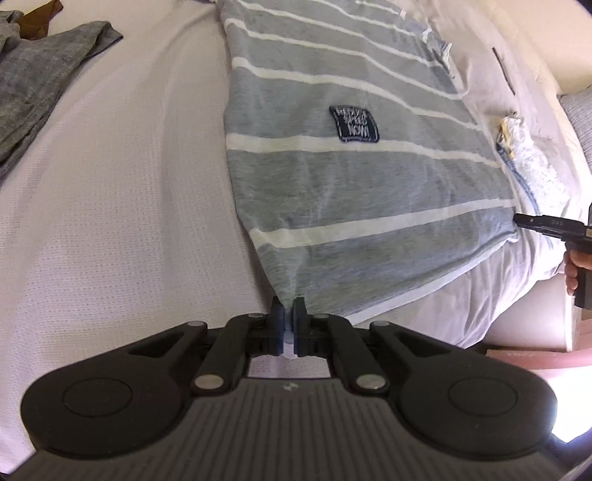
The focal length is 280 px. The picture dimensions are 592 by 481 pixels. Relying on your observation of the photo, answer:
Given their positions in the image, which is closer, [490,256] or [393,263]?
[393,263]

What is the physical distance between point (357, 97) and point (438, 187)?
0.130 m

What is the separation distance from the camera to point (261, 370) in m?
0.159

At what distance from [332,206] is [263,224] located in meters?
0.056

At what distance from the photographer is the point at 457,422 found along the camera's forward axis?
4.2 centimetres

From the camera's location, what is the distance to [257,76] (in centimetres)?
21.5

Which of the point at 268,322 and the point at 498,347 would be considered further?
the point at 498,347

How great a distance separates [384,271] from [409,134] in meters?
0.158

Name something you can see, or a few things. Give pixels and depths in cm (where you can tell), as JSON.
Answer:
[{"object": "crumpled grey garment", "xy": [40, 77]}, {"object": "white textured bedspread", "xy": [122, 229], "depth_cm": 15.0}]

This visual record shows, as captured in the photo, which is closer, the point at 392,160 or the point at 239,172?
the point at 239,172

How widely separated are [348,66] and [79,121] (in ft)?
0.942

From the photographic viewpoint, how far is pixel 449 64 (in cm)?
45.0

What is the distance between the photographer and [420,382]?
5.7cm

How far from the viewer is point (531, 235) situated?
41.8 centimetres

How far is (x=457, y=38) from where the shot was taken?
483 millimetres

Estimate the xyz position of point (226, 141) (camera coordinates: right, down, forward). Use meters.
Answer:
(-0.049, -0.073, 0.187)

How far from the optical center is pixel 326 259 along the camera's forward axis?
0.629 feet

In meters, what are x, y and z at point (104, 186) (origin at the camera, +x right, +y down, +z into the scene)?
(-0.126, -0.037, 0.149)
